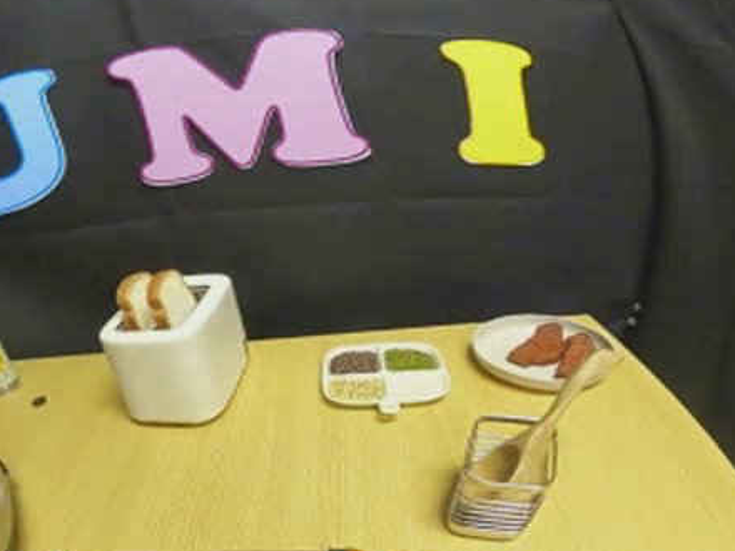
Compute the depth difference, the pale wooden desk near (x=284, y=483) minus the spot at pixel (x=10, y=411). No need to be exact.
Approx. -119 millimeters.
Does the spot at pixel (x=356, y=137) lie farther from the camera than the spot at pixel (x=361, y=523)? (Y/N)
Y.
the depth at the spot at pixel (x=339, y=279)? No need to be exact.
Approx. 840 millimeters.
